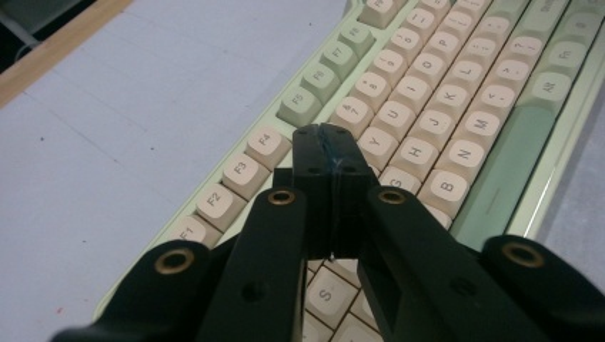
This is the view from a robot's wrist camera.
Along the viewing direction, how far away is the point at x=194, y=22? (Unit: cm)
About 28.2 cm.
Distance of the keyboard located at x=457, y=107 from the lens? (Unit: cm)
15.2 cm.
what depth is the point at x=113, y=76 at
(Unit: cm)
Maybe 26.6 cm.
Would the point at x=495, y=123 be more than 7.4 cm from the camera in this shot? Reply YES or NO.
YES
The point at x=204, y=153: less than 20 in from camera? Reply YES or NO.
YES
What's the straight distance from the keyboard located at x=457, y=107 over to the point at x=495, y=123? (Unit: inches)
Looks like 0.7 in.
